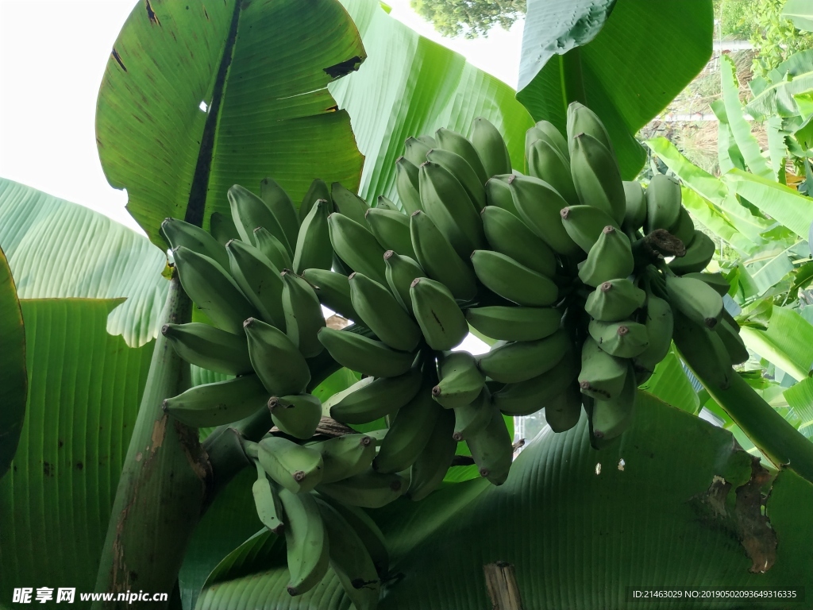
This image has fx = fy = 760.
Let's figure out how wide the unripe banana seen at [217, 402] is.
47 mm
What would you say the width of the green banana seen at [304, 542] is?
47 mm
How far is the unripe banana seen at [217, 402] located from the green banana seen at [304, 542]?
183 mm
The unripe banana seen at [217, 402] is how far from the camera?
860 mm
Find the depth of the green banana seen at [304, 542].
827 mm
